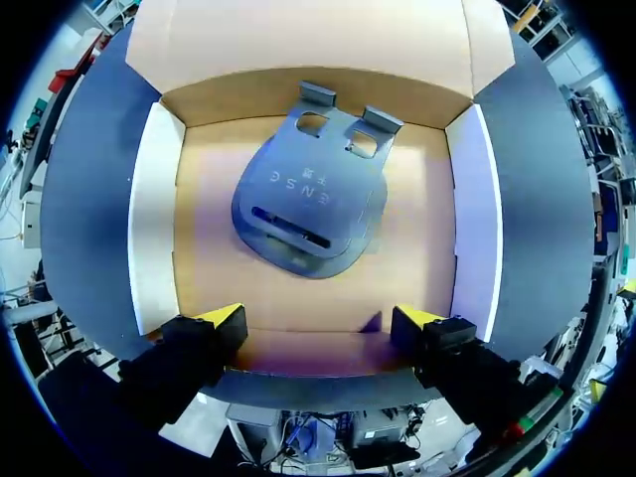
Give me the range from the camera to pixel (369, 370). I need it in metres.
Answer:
0.071 m
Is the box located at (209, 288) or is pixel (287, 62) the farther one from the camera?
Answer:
The box located at (209, 288)
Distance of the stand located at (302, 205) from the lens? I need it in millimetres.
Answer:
91 mm
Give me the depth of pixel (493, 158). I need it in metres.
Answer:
0.074 m
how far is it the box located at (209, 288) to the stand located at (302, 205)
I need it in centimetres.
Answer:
7.7 cm
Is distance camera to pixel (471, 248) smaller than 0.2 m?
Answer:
Yep
